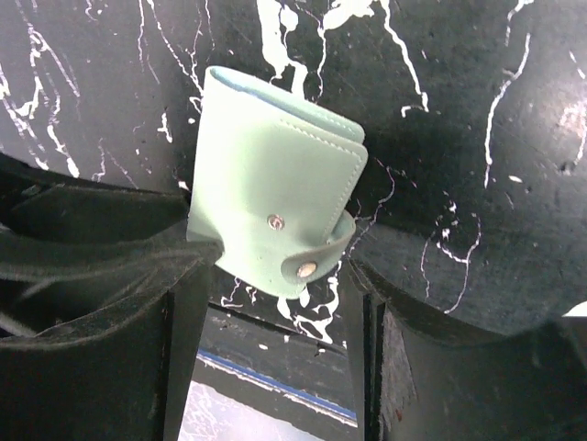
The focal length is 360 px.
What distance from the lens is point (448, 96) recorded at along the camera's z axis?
0.13 m

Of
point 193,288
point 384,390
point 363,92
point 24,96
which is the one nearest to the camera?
point 384,390

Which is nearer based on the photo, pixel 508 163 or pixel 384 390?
pixel 384 390

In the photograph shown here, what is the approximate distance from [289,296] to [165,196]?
3.60 inches

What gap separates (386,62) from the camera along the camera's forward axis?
134 mm

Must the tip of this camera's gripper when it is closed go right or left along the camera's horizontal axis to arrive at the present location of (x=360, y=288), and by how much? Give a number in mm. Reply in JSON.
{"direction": "right", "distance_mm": 28}

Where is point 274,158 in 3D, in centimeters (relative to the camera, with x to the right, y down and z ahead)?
(-0.8, -2.8, 15.5)

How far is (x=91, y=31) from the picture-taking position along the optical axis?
182 mm

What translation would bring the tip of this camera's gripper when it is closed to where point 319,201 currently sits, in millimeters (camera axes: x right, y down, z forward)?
(19, -27, 11)

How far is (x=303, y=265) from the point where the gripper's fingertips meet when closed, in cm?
3.3

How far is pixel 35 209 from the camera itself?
16.6 cm

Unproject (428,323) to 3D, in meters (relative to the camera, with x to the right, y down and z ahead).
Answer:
(0.029, 0.021, 0.077)

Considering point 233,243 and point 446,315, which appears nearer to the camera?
point 446,315

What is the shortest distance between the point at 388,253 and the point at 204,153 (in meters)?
0.10

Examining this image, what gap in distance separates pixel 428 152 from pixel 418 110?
0.02m

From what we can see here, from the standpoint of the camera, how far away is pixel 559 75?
0.379 feet

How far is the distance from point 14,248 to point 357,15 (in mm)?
144

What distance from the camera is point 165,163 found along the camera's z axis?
21.0cm

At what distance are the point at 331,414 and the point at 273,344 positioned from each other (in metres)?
0.07

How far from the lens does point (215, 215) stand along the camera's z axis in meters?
0.19

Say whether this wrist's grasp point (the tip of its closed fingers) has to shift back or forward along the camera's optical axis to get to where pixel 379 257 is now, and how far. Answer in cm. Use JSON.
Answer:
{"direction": "forward", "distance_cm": 3.4}

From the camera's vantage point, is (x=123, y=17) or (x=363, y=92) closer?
(x=363, y=92)

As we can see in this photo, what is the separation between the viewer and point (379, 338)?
0.09 m

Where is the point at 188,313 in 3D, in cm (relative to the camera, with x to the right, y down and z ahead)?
(-3.4, 2.9, 11.6)

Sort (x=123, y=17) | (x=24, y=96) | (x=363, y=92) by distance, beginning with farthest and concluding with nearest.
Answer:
(x=24, y=96) → (x=123, y=17) → (x=363, y=92)

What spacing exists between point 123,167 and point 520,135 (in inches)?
8.41

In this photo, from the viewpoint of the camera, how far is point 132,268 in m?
0.16
